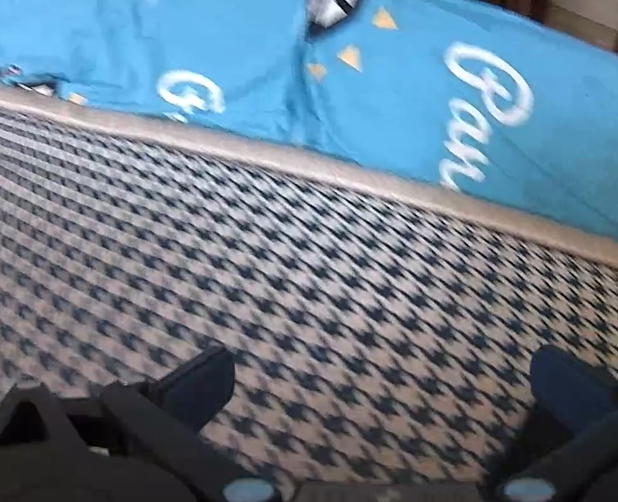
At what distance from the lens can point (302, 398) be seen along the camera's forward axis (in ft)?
0.936

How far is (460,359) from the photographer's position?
0.998 ft

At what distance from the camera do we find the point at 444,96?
398mm

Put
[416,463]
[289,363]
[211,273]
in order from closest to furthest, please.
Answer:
[416,463], [289,363], [211,273]

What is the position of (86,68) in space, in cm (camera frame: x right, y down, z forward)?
(-27.4, -21.1, 49.6)

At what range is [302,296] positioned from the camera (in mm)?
341

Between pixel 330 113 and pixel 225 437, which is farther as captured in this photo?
pixel 330 113

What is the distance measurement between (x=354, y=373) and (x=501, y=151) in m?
0.247

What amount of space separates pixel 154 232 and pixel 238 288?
9.5cm

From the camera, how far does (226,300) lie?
1.104ft

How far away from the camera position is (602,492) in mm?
51

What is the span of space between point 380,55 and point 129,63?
0.927 ft

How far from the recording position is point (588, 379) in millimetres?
94

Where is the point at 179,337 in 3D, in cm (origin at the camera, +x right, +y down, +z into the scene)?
(-8.9, 5.8, 31.2)

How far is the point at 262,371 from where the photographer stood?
29.9 centimetres

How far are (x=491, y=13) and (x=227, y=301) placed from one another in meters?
0.341

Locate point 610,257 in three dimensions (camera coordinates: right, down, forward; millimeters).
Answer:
(277, 7, 377)

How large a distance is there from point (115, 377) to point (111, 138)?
290 millimetres

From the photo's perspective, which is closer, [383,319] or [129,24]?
[383,319]

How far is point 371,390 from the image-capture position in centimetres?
29.0

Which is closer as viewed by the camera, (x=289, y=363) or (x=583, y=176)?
(x=289, y=363)

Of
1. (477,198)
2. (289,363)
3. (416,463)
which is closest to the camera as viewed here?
(416,463)

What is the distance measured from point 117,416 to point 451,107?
39.0 centimetres
